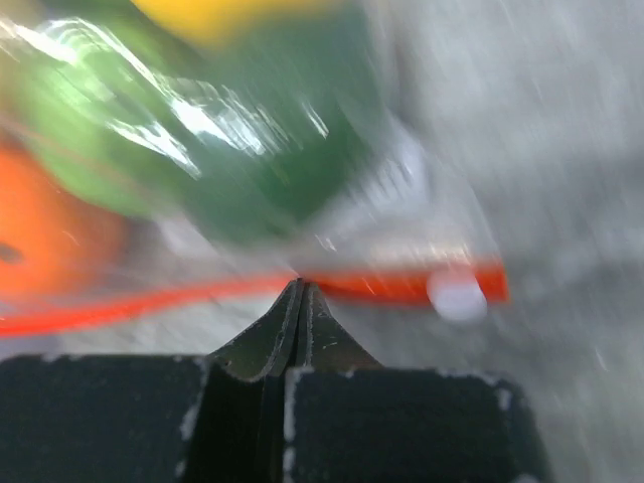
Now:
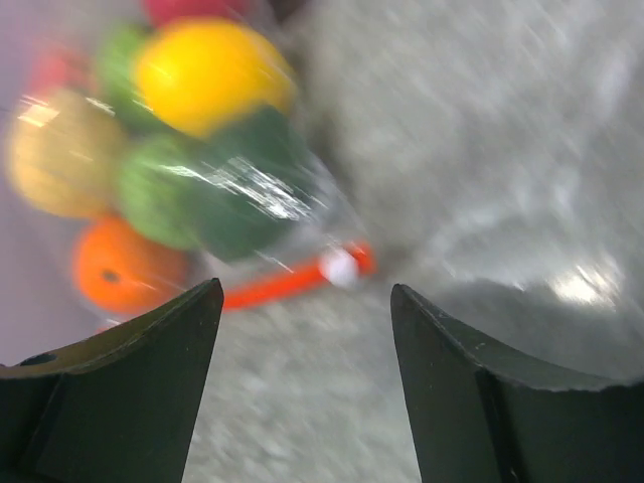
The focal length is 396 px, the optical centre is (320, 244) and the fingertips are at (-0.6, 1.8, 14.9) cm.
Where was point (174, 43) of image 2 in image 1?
out of view
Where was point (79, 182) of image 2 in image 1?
out of view
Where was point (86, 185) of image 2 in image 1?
out of view
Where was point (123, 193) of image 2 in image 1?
[38, 113]
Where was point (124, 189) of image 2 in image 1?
[41, 106]
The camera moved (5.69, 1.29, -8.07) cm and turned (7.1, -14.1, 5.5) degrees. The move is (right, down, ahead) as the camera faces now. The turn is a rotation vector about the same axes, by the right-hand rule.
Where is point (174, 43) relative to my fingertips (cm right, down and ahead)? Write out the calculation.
Same point in image 1: out of view, so can't triangulate
Depth: about 20.8 cm
Right of the camera: about -7.8 cm
Down from the camera: about -10.7 cm
From the fingertips = (right, down, depth) - fingertips = (-7.8, -10.7, 20.8) - (-0.6, 1.8, 14.9) = (-7.2, -12.5, 5.9) cm
Would closing now pinch that exact spot? no
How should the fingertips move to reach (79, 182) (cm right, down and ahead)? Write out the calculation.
Same point in image 1: out of view, so can't triangulate
Depth: about 24.1 cm
Right of the camera: about -14.9 cm
Down from the camera: about -3.8 cm
From the fingertips = (right, down, depth) - fingertips = (-14.9, -3.8, 24.1) - (-0.6, 1.8, 14.9) = (-14.3, -5.6, 9.2) cm
Would closing now pinch that exact spot? no
